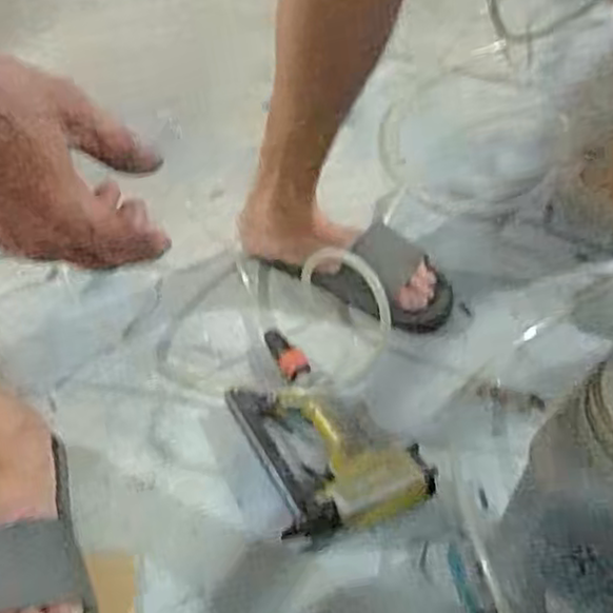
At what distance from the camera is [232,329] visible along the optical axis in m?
0.858

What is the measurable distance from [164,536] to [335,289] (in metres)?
0.351

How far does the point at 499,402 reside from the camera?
761 millimetres

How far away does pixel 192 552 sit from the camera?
25.30 inches

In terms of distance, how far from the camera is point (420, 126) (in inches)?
46.50

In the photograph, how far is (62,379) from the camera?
798 mm

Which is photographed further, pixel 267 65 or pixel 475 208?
pixel 267 65

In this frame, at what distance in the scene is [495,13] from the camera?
56.59 inches

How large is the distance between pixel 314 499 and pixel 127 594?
0.181 metres

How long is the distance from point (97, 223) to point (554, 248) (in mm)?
691

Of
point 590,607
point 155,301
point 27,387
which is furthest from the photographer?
point 155,301

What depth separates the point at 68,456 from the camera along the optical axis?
71.7 cm

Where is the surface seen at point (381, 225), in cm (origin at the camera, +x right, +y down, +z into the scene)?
(8.8, -9.3, 91.4)

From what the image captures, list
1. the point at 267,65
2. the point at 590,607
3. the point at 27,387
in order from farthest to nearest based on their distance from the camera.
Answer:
the point at 267,65
the point at 27,387
the point at 590,607

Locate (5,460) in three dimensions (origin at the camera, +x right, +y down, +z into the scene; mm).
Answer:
(-257, 131, 611)

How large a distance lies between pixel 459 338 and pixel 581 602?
0.392m

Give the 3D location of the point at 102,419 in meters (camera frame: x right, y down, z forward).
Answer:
(-0.213, 0.119, 0.760)

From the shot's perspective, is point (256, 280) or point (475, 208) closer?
point (256, 280)

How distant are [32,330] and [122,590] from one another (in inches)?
14.60

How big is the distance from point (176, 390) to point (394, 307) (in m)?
0.262

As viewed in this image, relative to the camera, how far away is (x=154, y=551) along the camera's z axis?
64.2cm

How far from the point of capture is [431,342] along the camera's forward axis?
0.837 meters

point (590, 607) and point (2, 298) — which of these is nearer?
point (590, 607)
